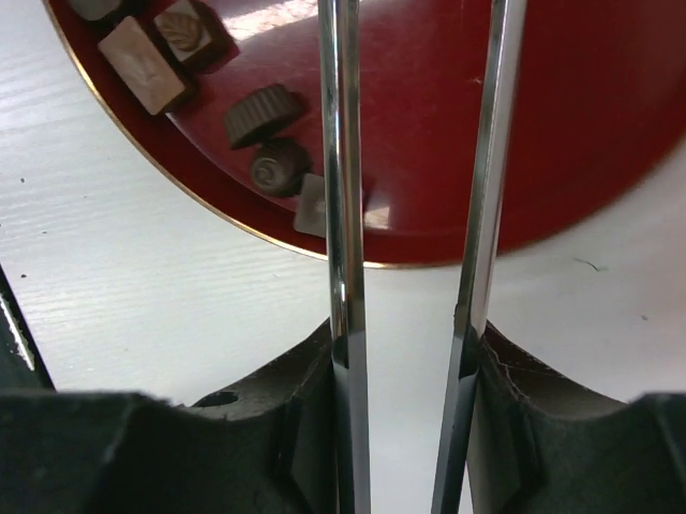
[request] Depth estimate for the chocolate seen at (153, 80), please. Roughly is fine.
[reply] Roughly 8 inches.
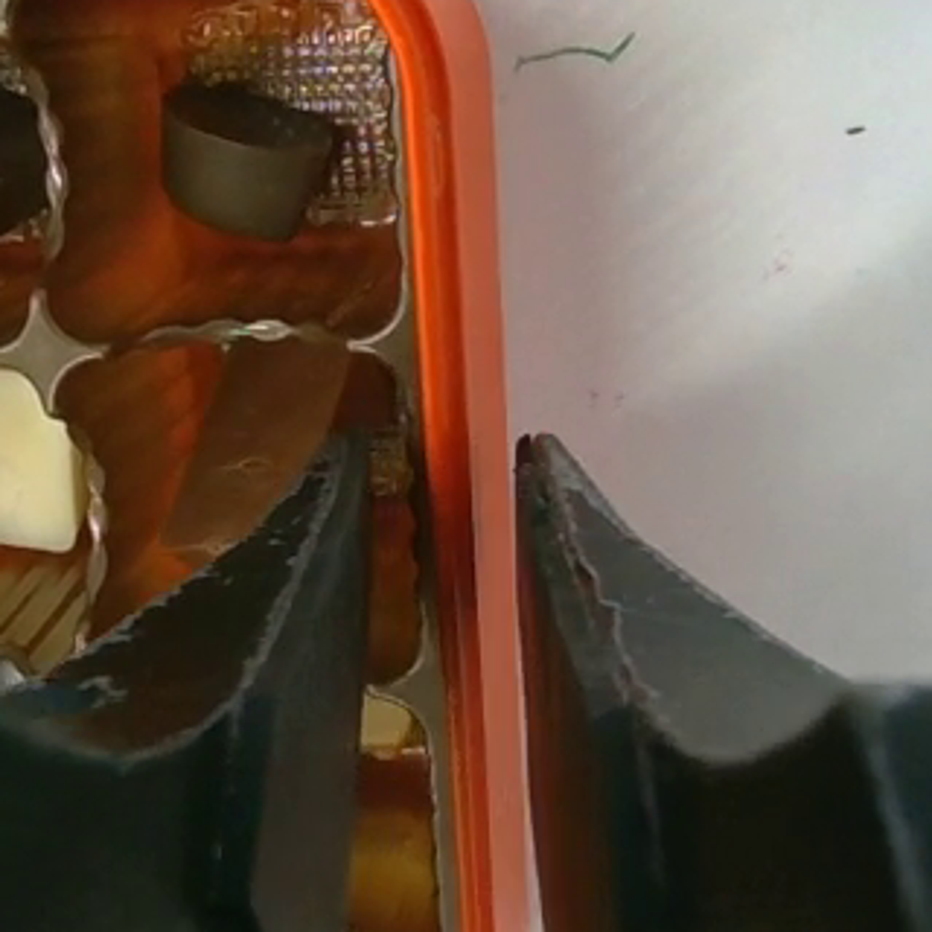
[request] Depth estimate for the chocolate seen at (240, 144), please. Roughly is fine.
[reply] Roughly 6 inches.
